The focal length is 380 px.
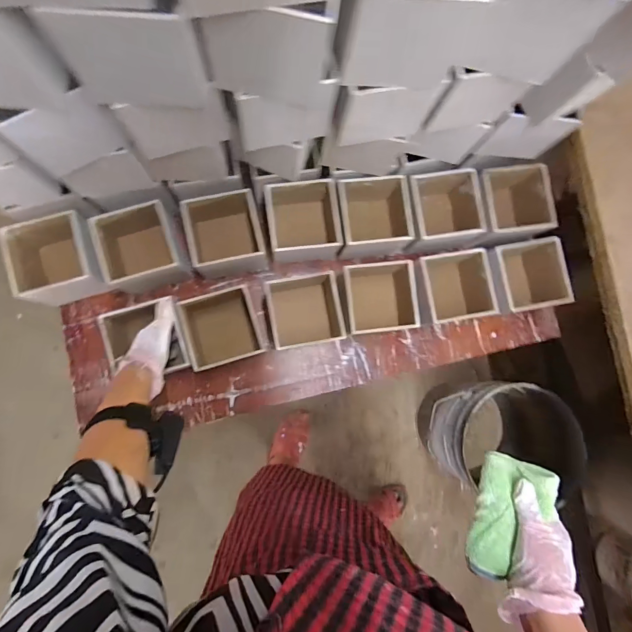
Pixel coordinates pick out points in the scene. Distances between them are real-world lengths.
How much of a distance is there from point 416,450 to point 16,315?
52.42 inches

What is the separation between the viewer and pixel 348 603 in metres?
0.253

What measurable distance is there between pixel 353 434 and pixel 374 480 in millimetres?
152

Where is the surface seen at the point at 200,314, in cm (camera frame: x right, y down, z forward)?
(-20.2, -0.3, 65.2)

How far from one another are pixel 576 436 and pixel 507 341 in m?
0.454

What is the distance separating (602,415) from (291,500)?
989mm

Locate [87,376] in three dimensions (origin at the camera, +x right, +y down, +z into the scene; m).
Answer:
(-0.410, 0.108, 0.662)

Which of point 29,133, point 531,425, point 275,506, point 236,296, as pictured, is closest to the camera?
point 29,133

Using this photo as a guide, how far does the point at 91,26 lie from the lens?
307mm

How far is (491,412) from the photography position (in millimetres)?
1231

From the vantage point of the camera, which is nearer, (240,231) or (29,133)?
(29,133)

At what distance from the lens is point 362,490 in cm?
117.4

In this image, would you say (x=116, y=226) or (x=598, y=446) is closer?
(x=116, y=226)

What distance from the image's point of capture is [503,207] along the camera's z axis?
764 mm

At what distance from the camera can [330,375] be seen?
70.4cm

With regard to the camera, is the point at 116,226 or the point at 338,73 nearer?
the point at 338,73

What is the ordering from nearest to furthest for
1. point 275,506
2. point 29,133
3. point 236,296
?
point 29,133, point 275,506, point 236,296

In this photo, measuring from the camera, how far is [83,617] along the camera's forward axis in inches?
8.12

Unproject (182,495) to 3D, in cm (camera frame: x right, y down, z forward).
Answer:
(-40.6, 54.2, 114.0)

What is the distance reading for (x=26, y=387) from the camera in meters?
1.208

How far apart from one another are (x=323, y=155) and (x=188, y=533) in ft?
3.647

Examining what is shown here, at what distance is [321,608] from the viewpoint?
24.0 cm

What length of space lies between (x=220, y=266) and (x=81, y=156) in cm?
24.3
